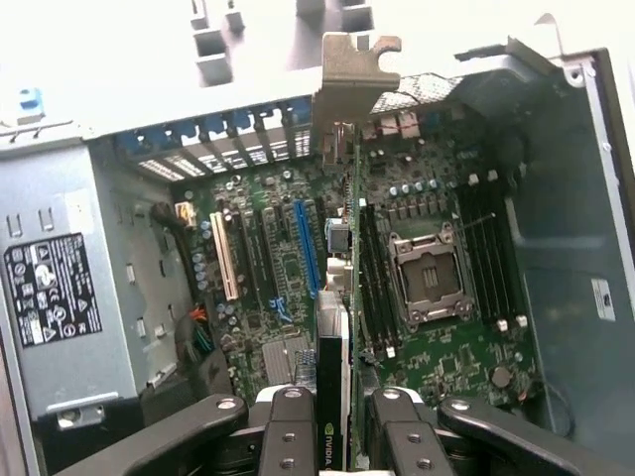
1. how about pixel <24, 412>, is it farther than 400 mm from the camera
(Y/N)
N
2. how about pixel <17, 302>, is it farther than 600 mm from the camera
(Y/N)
N
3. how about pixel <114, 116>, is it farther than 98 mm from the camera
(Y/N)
Y
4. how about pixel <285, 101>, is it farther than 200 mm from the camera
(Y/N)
Y
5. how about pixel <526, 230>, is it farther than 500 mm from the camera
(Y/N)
N
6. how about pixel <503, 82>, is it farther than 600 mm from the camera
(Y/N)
N
